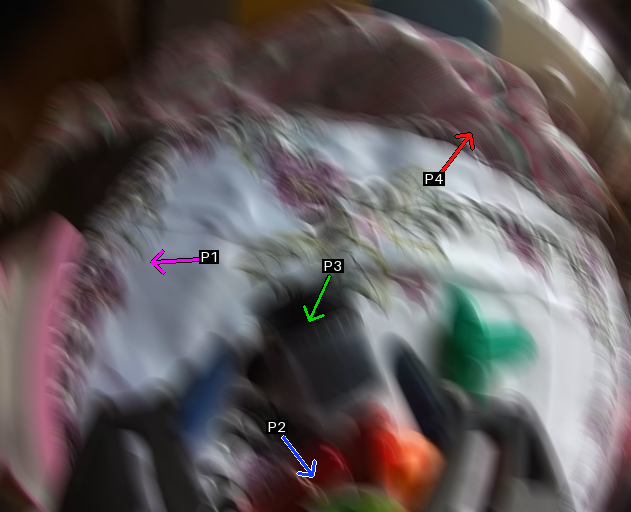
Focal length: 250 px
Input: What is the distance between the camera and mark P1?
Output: The camera is separated from mark P1 by 15.2 cm.
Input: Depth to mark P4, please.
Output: Relative to the camera, mark P4 sits at a depth of 25.2 cm.
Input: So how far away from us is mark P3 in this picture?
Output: The distance from the camera to mark P3 is 10.3 cm.
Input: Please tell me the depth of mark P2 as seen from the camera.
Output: The z-distance from the camera to mark P2 is 8.2 cm.
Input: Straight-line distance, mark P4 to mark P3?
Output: The Euclidean distance from mark P4 to mark P3 measures 32.5 cm.
